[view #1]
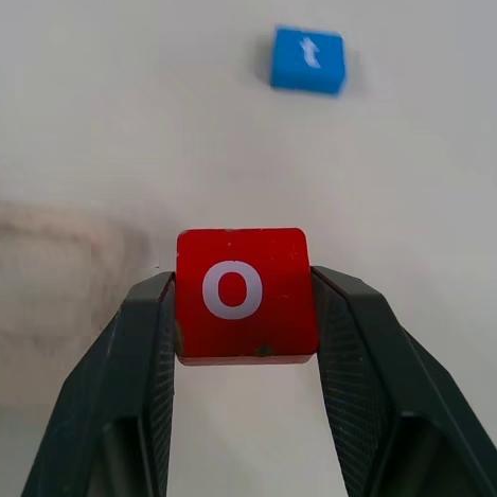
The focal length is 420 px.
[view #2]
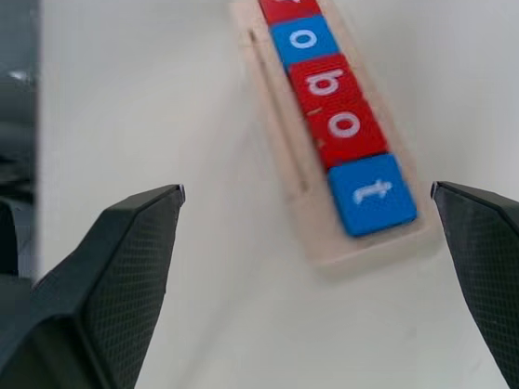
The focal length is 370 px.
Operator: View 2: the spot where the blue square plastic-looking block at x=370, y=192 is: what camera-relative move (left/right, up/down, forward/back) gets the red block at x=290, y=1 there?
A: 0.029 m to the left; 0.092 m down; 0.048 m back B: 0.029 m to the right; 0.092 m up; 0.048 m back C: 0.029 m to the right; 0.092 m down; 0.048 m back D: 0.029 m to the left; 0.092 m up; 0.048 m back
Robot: C
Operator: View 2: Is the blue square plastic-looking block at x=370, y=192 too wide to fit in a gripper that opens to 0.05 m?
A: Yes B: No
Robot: B
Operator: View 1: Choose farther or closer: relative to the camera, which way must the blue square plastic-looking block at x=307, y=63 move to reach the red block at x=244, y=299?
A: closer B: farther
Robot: A
